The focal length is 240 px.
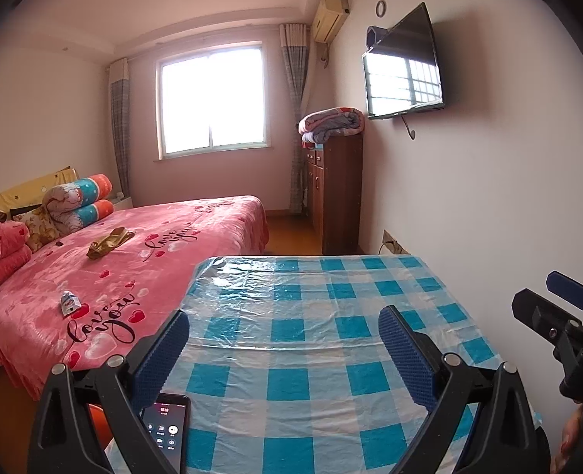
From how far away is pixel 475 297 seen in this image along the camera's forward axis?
600mm

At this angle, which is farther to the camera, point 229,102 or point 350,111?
point 229,102

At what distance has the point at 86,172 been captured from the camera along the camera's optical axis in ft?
6.437

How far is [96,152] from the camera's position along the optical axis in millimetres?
2096

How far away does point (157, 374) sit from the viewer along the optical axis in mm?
70

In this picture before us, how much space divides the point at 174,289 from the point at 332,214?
1.396 meters

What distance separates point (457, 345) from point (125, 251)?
1.272 meters

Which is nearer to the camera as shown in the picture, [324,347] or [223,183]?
[324,347]

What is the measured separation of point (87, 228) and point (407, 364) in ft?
6.974

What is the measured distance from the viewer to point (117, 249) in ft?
3.143

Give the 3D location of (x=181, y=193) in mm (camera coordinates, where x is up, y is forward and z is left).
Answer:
(564, 2749, 1388)

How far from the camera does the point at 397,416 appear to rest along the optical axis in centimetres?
21.5

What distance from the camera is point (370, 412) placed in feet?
0.744

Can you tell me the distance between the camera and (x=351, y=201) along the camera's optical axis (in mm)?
1803

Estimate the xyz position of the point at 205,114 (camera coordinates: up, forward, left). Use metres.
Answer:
(1.539, 2.537, 1.054)

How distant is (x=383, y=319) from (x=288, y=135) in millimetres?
2793

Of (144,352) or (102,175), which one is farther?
(102,175)

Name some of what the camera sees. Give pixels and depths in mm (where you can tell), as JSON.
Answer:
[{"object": "bed", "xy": [194, 231], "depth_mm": 1108}, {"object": "small wrapper", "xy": [68, 301]}, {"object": "table", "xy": [287, 339], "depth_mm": 360}, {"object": "gold wrapper", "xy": [109, 243], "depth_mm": 963}, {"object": "plush fleece blanket", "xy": [132, 270], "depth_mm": 777}]
